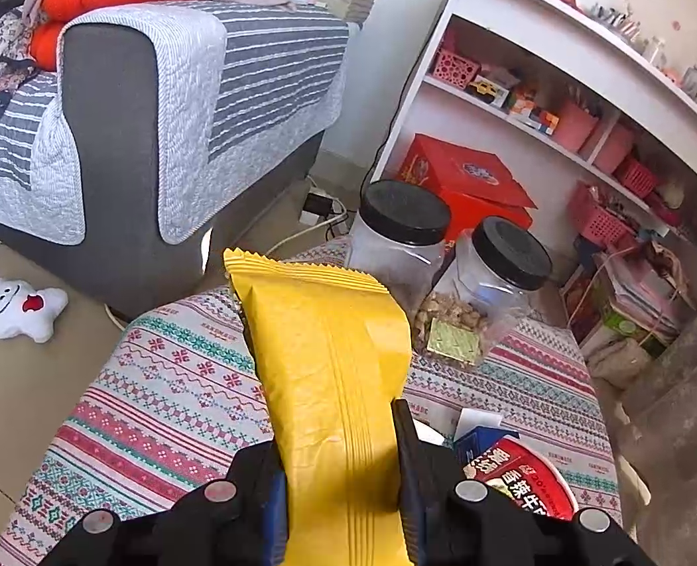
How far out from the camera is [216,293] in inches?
17.90

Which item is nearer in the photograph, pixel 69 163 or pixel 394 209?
pixel 394 209

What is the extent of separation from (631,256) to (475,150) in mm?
548

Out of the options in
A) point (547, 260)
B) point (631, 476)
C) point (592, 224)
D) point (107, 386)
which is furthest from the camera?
point (592, 224)

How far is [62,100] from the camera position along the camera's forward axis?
40.5cm

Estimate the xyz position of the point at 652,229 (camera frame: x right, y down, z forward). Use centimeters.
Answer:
(91.2, -18.0, 97.2)

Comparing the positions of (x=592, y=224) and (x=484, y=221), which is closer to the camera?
(x=484, y=221)

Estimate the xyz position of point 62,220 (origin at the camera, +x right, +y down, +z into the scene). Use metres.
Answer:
(-0.436, -0.105, 0.510)

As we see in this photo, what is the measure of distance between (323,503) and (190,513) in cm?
3.6

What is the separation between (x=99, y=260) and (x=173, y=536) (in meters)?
0.621

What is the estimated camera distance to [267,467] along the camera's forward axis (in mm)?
87

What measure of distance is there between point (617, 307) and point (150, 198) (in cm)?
101.2

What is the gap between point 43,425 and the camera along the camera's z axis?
0.465 metres

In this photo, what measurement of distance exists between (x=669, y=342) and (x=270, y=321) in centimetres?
114.3

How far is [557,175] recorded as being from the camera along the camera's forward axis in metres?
1.127

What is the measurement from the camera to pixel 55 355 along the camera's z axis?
1.802ft

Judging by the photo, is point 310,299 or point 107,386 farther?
point 107,386

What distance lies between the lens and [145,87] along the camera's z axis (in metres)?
0.361

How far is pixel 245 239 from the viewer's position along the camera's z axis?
0.925 metres

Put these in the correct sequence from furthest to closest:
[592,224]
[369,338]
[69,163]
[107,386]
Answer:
[592,224]
[69,163]
[107,386]
[369,338]

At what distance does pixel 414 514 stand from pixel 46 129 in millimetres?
608

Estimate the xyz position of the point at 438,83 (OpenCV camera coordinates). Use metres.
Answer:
(0.221, -0.501, 0.915)

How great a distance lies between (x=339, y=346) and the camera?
0.373 feet
